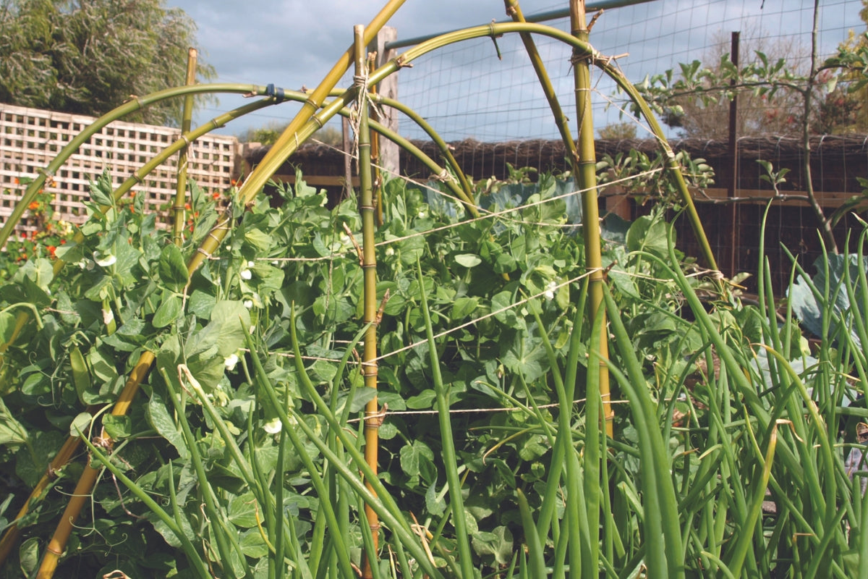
How far away does the bamboo stake at pixel (184, 153) sit from the point where this was shot? (Unit: metres) Roughly is fine. Reply in plain English. -> Estimated at 3.3 meters.
Given 4 meters, is pixel (115, 363) nearer the camera than that? -> yes
please estimate depth for pixel (211, 277)
(Unit: metres) Roughly is fine. Reply in plain English. -> Roughly 2.4 meters from the viewpoint.
Checking: how far is pixel (314, 303) from the bamboo stake at pixel (184, 153)? (Unit: metres) Roughly is fine. Reply in plain English. -> About 0.9 meters.
Taking depth into account, what's the distance between pixel (115, 363) and pixel (129, 433)? (Unit: metres) Roughly is fine. Reply in plain English. -> Just about 0.2 meters.
Distance of pixel (314, 303) from the lens? (Unit: metres) Roughly is fine. Reply in plain English. -> Depth: 2.7 meters.
How far from the camera would you say pixel (129, 433) is? (Unit: metres) Roughly is fine. Reply in plain English. -> I'd say 2.3 meters.
